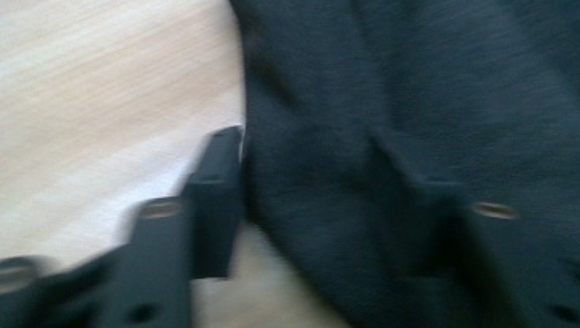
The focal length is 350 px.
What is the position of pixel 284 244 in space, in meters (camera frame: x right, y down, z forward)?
(-0.001, 0.021, 0.091)

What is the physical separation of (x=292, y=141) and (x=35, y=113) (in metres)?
0.09

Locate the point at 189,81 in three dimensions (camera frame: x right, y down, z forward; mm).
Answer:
(-37, -30, 124)

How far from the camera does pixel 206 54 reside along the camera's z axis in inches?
5.05

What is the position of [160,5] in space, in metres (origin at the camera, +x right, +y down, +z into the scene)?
(-0.051, -0.063, 0.134)

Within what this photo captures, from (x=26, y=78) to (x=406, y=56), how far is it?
0.14 metres

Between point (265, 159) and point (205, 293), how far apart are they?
4.4cm

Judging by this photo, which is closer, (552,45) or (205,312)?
(205,312)

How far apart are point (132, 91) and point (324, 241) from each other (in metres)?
0.09

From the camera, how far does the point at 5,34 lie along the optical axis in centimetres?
12.6

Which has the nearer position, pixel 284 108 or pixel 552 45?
pixel 284 108

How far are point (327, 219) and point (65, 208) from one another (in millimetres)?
82

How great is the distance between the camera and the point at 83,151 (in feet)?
0.37

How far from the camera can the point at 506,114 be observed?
111mm

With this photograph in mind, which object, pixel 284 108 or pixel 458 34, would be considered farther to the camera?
pixel 458 34

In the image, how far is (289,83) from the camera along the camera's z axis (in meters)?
0.10

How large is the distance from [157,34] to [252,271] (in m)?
0.10

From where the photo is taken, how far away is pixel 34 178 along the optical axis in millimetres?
110

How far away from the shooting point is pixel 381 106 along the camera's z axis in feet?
0.36

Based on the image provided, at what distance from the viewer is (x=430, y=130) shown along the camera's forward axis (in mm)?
107

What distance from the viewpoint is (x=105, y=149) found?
11.4cm
